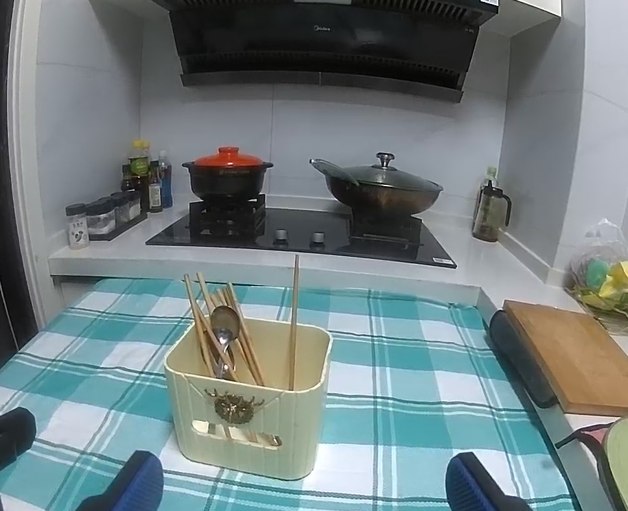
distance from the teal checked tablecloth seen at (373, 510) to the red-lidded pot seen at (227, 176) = 86.7 cm.
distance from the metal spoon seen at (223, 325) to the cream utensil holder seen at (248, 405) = 11.6 cm.
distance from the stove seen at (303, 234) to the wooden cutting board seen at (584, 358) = 72.5 cm.
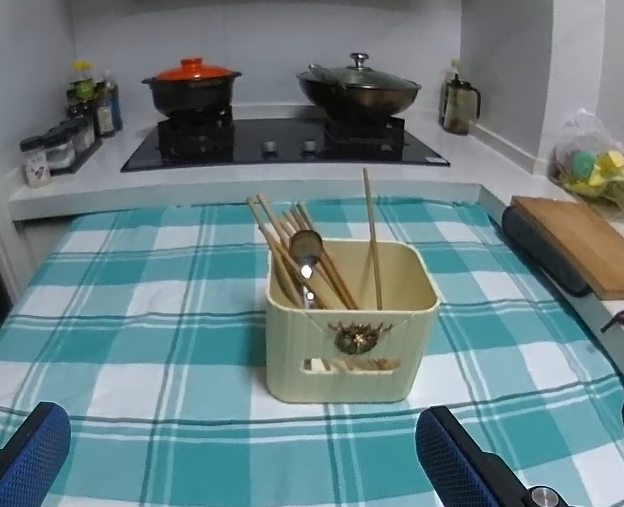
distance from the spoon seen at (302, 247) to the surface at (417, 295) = 13.1 cm.
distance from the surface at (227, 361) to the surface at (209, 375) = 2.8 cm.
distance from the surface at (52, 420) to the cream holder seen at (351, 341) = 29.8 cm.
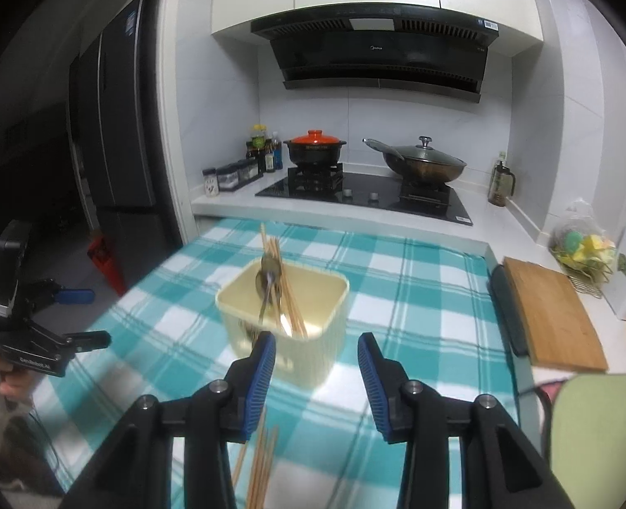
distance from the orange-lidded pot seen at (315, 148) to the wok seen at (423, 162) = 38.9 cm.
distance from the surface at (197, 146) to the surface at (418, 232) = 84.7 cm.
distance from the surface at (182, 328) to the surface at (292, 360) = 26.4 cm.
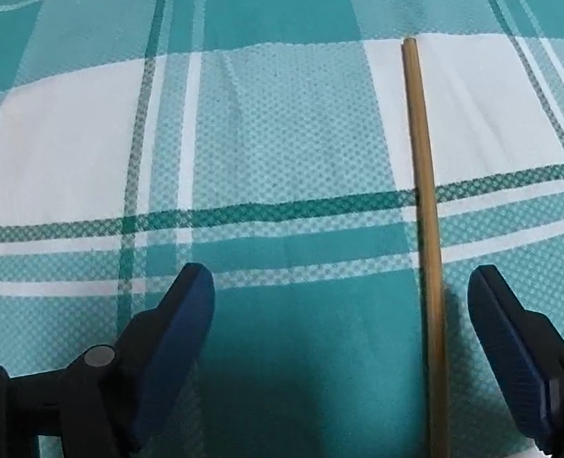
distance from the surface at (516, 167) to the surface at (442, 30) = 7.7 cm.
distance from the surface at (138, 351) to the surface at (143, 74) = 12.7 cm.
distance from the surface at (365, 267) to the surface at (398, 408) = 4.7 cm.
